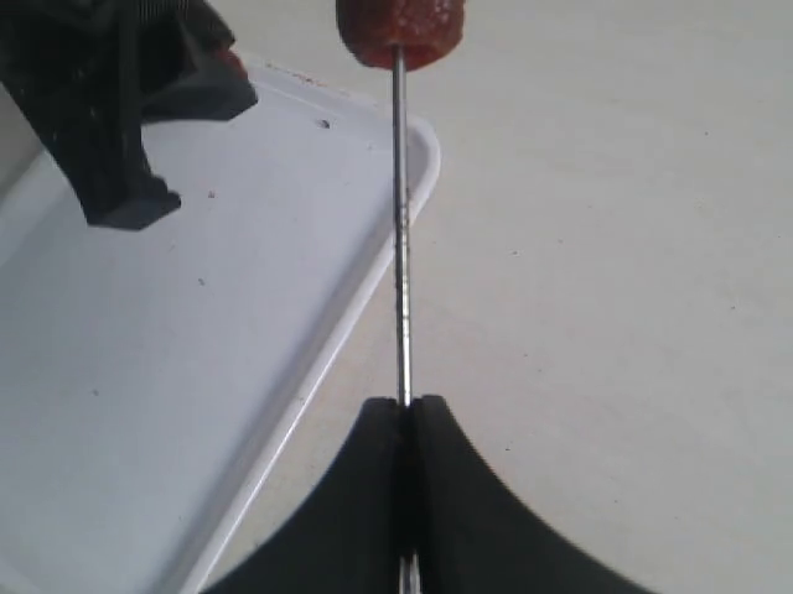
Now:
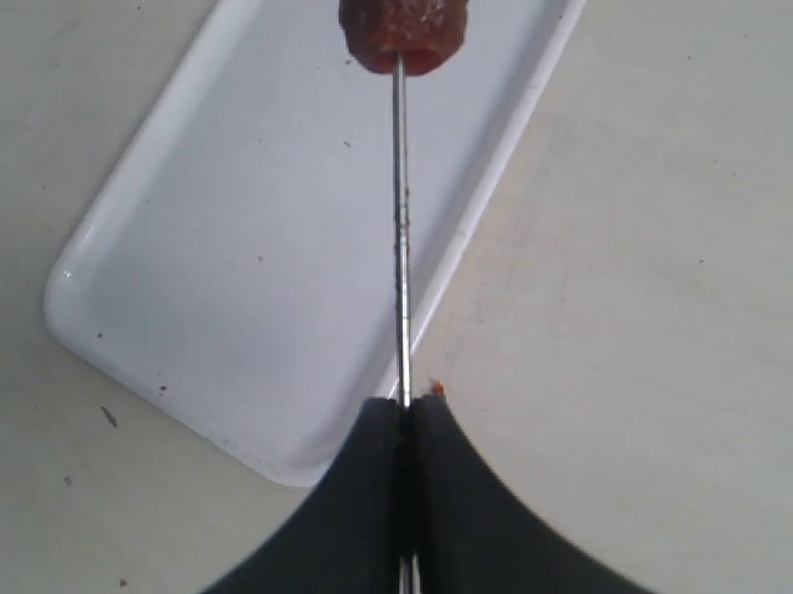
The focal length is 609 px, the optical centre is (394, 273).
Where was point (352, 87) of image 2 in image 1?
[215, 222]
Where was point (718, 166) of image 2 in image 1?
[527, 364]
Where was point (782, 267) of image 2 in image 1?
[568, 469]
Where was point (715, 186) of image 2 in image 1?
[523, 382]
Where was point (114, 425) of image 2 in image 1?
out of view
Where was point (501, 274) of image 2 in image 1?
[333, 442]
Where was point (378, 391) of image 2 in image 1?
[199, 558]
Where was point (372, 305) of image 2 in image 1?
[205, 460]
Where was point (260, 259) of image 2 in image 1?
[95, 394]
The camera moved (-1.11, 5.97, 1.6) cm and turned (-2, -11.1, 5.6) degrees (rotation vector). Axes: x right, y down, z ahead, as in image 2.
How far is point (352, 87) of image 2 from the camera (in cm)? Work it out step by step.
In image 1: (215, 222)
Lens distortion: small
Corrected for the turn = (215, 222) rotated by (2, 11.1, -5.6) degrees = (332, 214)
Parallax in y = 214 - 87 = 127 px
Pixels from centre = 214 - 273 = -59 px
Depth = (focal length * move down - pixels from centre * move ahead) / parallax = (609 * 5.97 - (-59) * 1.6) / 127 = (3635.73 - (-94.4)) / 127 = 3730.13 / 127 = 29.4 cm
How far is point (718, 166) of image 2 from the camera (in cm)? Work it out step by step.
In image 1: (527, 364)
Lens distortion: small
Corrected for the turn = (527, 364) rotated by (2, 11.1, -5.6) degrees = (665, 327)
Parallax in y = 327 - 166 = 161 px
Pixels from centre = 327 - 273 = 54 px
Depth = (focal length * move down - pixels from centre * move ahead) / parallax = (609 * 5.97 - 54 * 1.6) / 161 = (3635.73 - 86.4) / 161 = 3549.33 / 161 = 22.0 cm
